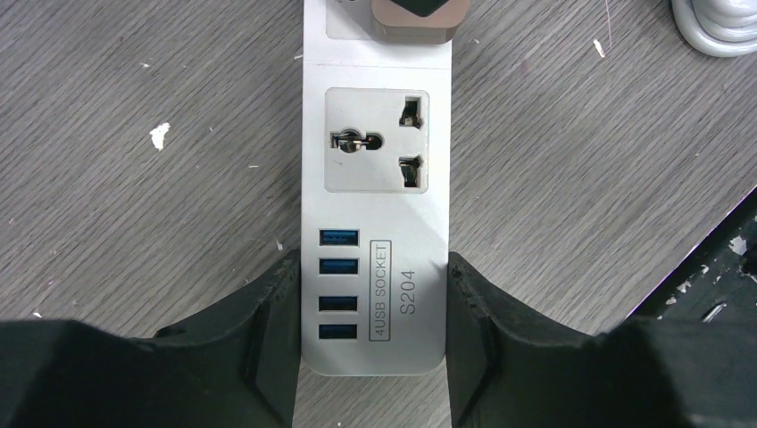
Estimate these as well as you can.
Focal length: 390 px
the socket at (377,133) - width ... 3 cm
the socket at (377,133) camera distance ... 13 cm
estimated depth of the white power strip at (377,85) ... 12 cm
